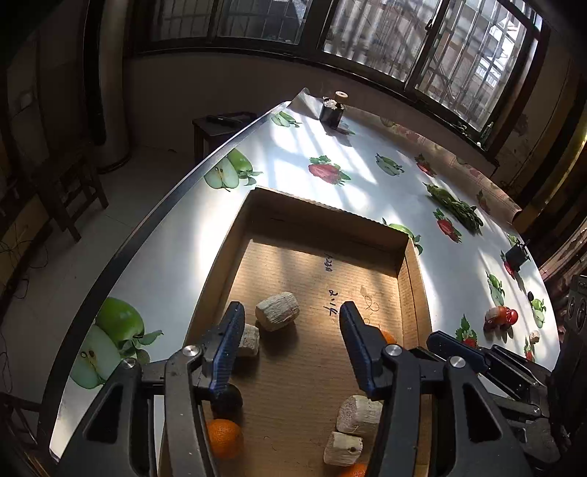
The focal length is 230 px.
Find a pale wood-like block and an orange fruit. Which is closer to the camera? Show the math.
Pale wood-like block: pixel (278, 310), depth ~ 17.5 cm
Orange fruit: pixel (225, 434), depth ~ 10.6 cm
Comparison: 10.6 < 17.5
Answer: orange fruit
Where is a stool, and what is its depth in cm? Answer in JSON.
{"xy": [215, 133], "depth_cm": 92.0}
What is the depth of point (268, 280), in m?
0.22
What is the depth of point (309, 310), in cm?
20.8
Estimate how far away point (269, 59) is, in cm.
91.4
